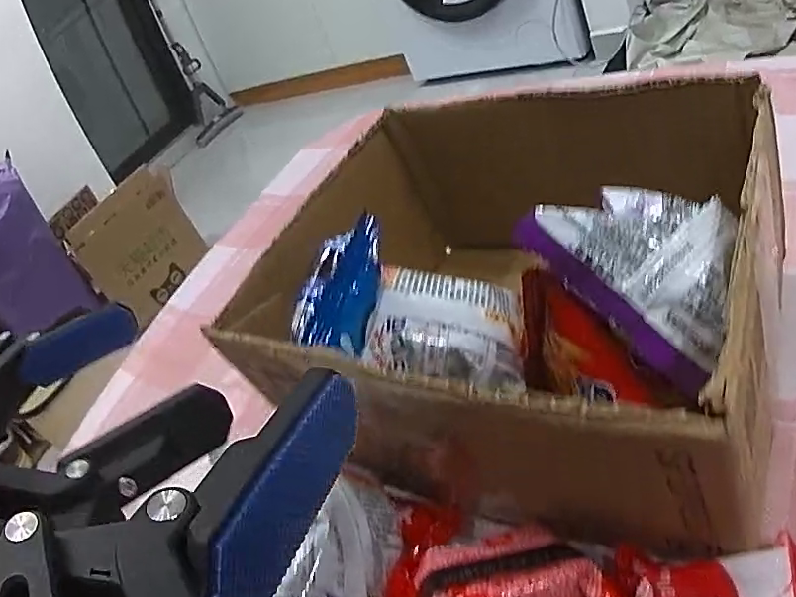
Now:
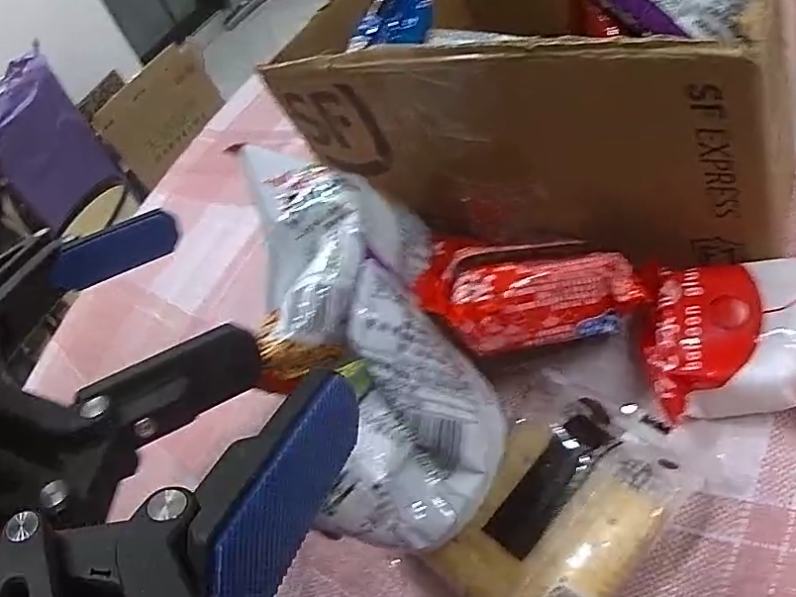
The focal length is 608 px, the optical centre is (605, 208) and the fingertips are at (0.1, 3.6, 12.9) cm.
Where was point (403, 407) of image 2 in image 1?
out of view
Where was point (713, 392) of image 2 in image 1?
out of view
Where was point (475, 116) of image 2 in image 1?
[436, 430]
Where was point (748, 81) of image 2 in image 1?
[720, 454]
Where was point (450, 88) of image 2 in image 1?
[407, 405]
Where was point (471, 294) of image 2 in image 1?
out of view
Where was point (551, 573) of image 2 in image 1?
out of view
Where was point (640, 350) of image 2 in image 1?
out of view
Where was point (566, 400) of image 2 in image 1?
out of view
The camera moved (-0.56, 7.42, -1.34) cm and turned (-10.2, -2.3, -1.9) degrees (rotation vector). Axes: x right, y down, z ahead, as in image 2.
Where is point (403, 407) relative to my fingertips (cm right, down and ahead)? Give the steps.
Match in image 1: out of view, so can't triangulate
Depth by eye ≈ 16.1 cm
Right of the camera ≈ -5.8 cm
Down from the camera ≈ 5.7 cm
Offset = (right, down, depth) - fingertips = (-5.8, 5.7, 16.1) - (0.1, 3.6, 12.9) = (-5.9, 2.1, 3.2) cm
If I closed now, would that point be between the fingertips? no
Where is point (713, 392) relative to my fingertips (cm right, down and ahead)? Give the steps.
Match in image 1: out of view, so can't triangulate
Depth by eye ≈ 20.1 cm
Right of the camera ≈ 3.7 cm
Down from the camera ≈ 6.4 cm
Offset = (right, down, depth) - fingertips = (3.7, 6.4, 20.1) - (0.1, 3.6, 12.9) = (3.6, 2.8, 7.2) cm
If I closed now, would that point be between the fingertips? no
